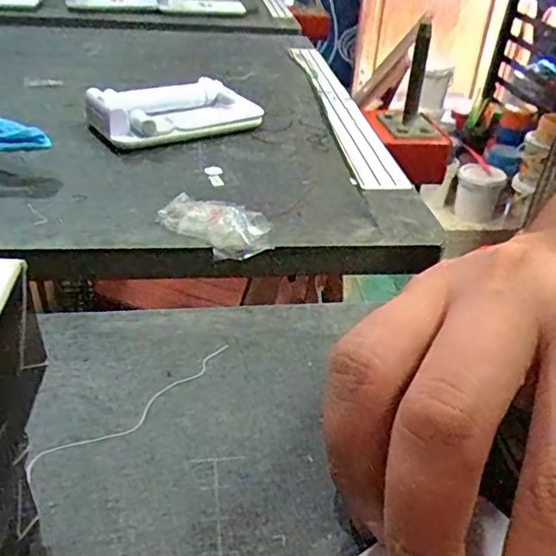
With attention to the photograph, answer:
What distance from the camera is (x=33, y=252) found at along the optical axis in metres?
0.27

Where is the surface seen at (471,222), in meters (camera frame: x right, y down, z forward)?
(0.542, -0.155, 1.616)

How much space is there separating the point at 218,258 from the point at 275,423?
0.10 m

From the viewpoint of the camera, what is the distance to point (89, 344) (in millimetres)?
217

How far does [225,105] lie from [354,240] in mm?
161

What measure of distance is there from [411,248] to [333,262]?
4.1cm

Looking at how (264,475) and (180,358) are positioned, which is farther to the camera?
(180,358)

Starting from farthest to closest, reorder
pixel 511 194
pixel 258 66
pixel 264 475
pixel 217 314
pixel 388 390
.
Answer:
pixel 511 194 → pixel 258 66 → pixel 217 314 → pixel 264 475 → pixel 388 390

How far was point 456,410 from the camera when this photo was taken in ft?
0.39

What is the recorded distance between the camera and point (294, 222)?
30.0 cm

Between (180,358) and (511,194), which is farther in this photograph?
(511,194)

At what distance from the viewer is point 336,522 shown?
0.536ft

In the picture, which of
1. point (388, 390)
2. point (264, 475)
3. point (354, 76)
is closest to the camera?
point (388, 390)

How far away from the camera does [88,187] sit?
317mm

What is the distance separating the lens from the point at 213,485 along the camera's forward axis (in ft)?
0.56

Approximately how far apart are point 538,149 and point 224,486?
1.51 meters

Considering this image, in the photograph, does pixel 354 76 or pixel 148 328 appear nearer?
pixel 148 328

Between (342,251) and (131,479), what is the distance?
6.12 inches

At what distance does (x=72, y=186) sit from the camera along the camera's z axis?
31.5 centimetres

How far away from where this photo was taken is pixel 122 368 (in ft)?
0.69

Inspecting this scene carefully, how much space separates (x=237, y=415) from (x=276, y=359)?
3.1 cm

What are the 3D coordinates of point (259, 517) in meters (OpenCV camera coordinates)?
(-0.005, 0.068, 0.164)

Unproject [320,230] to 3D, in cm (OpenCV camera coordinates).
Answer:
(2.2, -2.4, 29.5)
